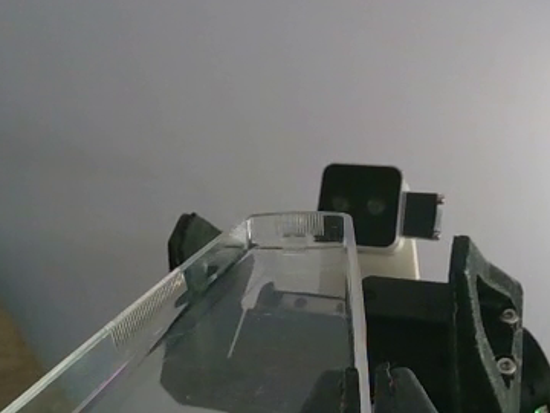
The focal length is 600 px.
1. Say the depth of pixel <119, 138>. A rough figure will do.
0.73 meters
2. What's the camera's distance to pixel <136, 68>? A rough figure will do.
0.73 meters
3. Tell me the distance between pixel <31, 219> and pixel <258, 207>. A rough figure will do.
0.27 meters
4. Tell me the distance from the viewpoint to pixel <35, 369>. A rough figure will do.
0.68 meters
